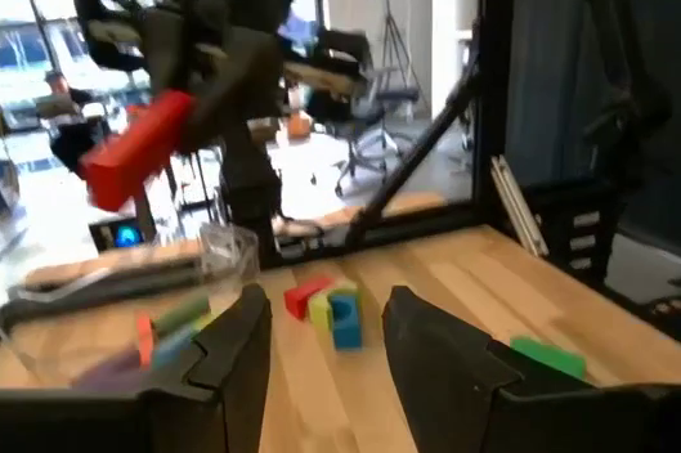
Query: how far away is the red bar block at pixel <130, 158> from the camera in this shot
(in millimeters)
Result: 149 millimeters
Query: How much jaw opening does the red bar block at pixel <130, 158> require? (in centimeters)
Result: 1.9 centimeters
